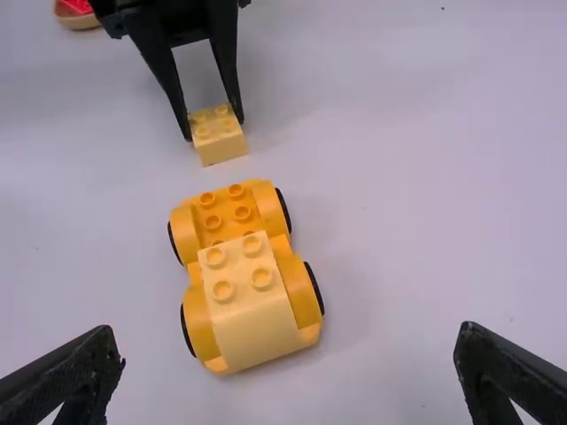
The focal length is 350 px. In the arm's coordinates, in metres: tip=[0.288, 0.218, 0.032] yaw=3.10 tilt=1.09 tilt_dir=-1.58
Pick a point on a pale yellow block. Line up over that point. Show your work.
Pale yellow block: at (252, 305)
Going straight down, the gripper lands at: (300, 391)
Gap right in the image ≈ -0.015 m
Gap up in the image ≈ 0.024 m
Image right, in the arm's axes = (cos(yaw), sin(yaw)) = (cos(3.10), sin(3.10)) = (-0.999, 0.042)
Image up, in the arm's axes = (-sin(yaw), cos(yaw)) = (-0.042, -0.999)
Move = gap right * image right + gap up * image up = -0.015 * (-0.999, 0.042) + 0.024 * (-0.042, -0.999) = (0.014, -0.025) m
New position = tip + move = (0.288, 0.218) + (0.014, -0.025) = (0.302, 0.193) m
Distance to move = sqrt(0.014^2 + (-0.025)^2) = 0.029 m
Lined up before the move (within 0.02 m)? 0.029 >= 0.02, so no
